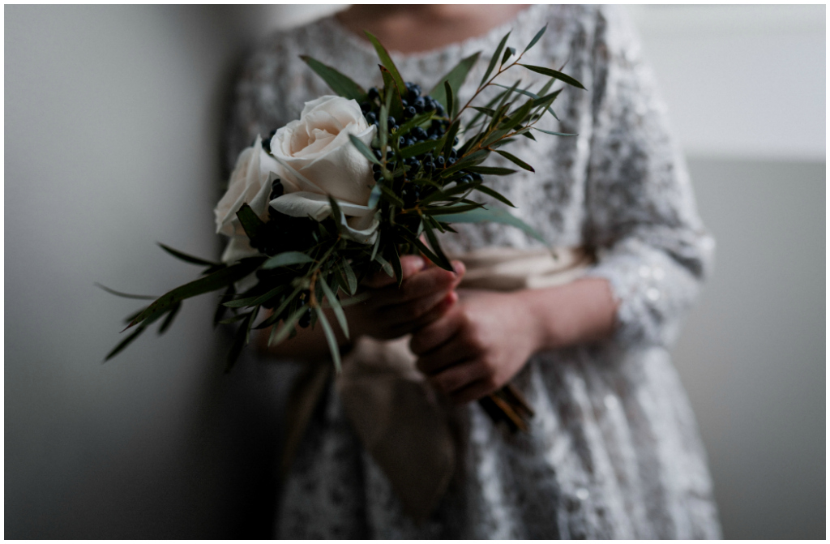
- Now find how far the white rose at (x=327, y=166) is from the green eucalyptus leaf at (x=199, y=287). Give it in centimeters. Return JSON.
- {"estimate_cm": 10.7}
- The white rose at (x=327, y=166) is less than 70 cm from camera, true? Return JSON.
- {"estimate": true}
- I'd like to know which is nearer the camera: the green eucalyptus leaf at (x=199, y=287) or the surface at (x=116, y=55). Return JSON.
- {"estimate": "green eucalyptus leaf at (x=199, y=287)"}
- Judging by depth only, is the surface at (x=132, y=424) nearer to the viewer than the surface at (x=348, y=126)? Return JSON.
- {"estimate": false}
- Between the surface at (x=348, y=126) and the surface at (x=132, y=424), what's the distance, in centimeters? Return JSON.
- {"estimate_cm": 33.0}
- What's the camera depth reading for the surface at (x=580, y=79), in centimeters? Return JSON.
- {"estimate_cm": 49.7}
